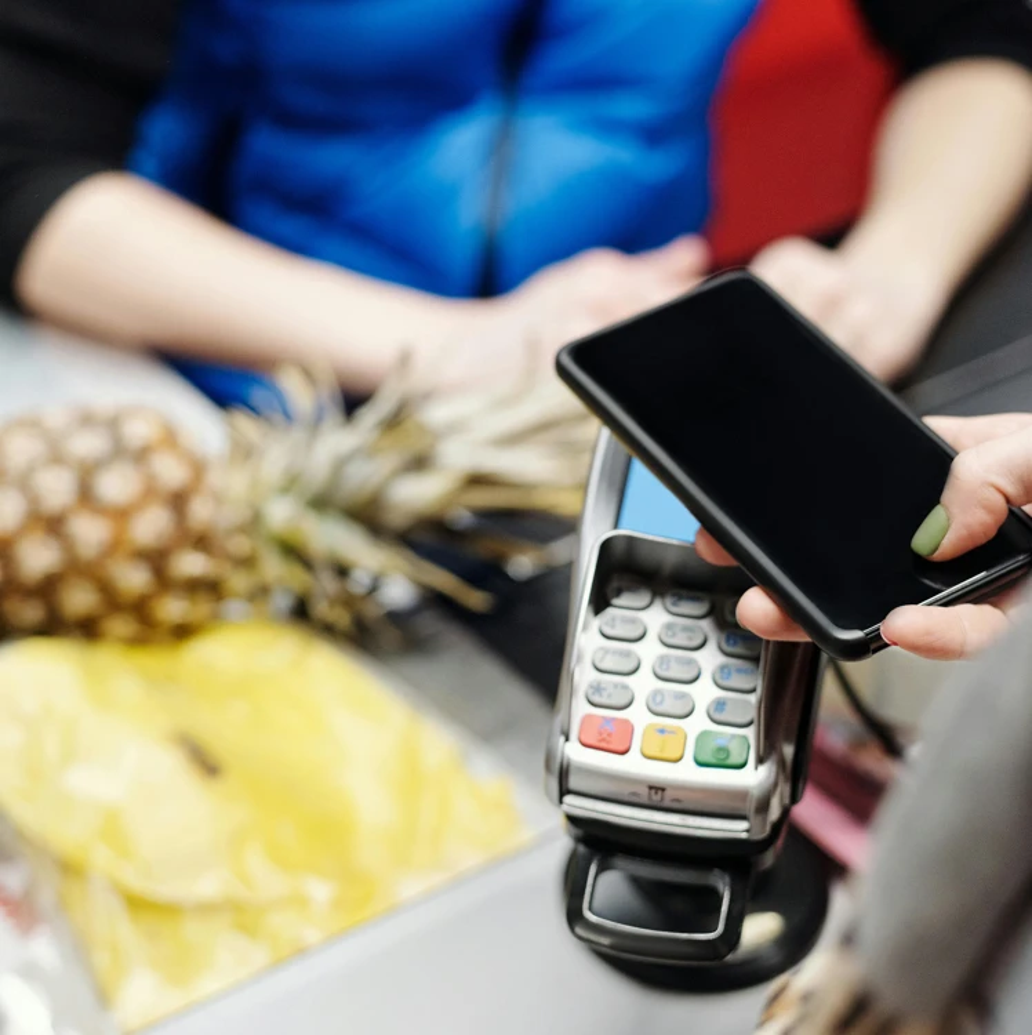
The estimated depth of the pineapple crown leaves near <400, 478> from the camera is 75 cm.
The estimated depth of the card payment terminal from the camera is 50 cm.
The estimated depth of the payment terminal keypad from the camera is 51 cm.
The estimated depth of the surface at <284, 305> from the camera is 85 cm.
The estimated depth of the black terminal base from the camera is 56 cm.
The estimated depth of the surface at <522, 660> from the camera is 76 cm.
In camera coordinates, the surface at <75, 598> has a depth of 69 cm.
